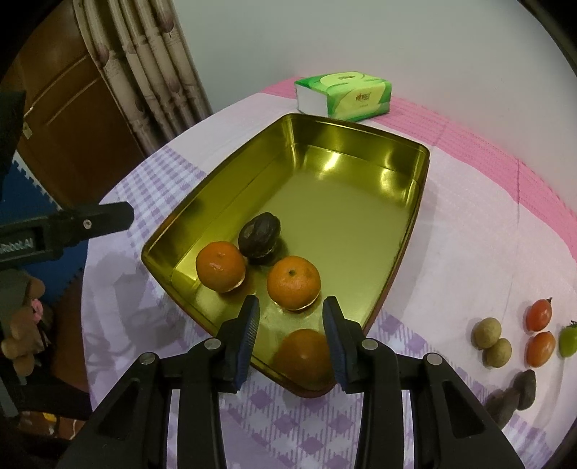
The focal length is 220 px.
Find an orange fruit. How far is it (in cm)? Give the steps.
Location: (221, 269)
Edges: (220, 241), (220, 292)
Apparent size = 292 - 241 = 51 px
Real size ≈ 4.0 cm
Depth = focal length × real size / apparent size = 220 × 4.0 / 51 = 17.3 cm
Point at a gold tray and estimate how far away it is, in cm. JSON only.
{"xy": [343, 186], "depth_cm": 22.4}
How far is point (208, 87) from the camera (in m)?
0.833
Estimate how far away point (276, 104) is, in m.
0.380
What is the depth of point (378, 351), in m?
0.069
